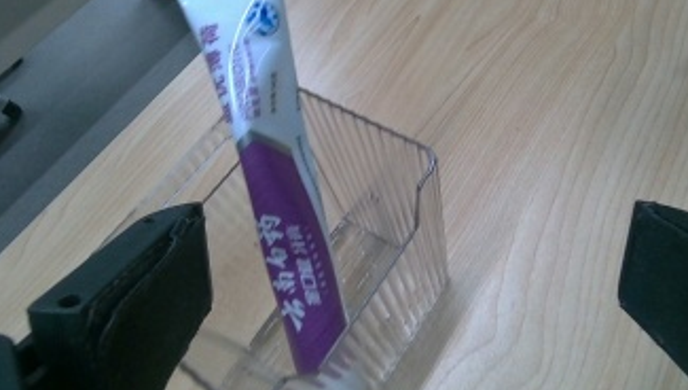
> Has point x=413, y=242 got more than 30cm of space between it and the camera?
No.
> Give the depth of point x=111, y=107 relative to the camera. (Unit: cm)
149.1
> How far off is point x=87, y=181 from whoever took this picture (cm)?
38.1
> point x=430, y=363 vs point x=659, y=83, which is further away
point x=659, y=83
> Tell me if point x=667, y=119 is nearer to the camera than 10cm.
No.
